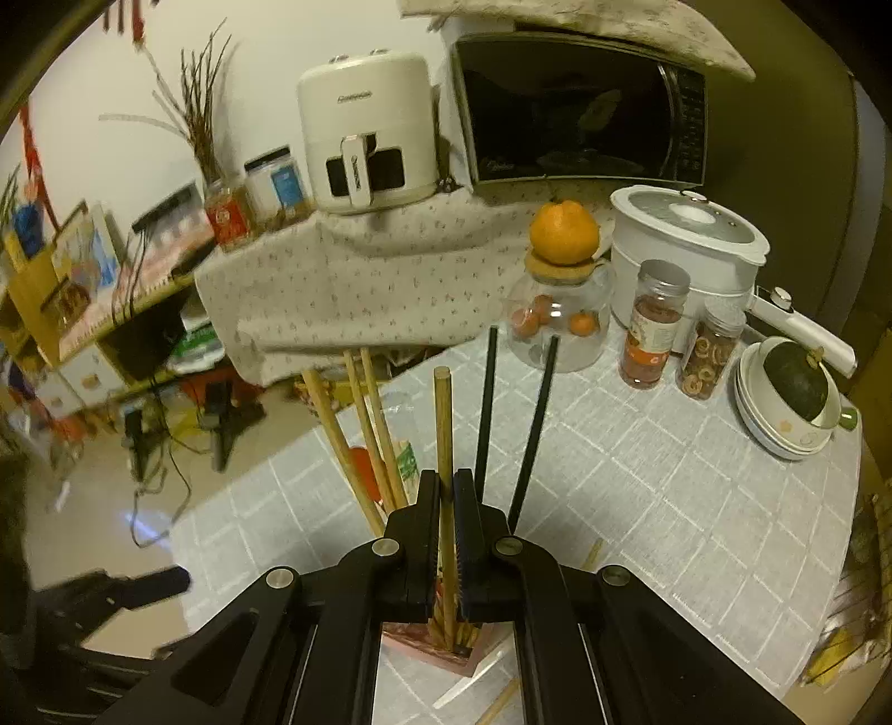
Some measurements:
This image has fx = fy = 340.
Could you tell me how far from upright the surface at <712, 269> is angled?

6°

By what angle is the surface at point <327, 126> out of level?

84°

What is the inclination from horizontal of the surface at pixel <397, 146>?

87°

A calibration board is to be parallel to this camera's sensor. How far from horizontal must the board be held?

47°

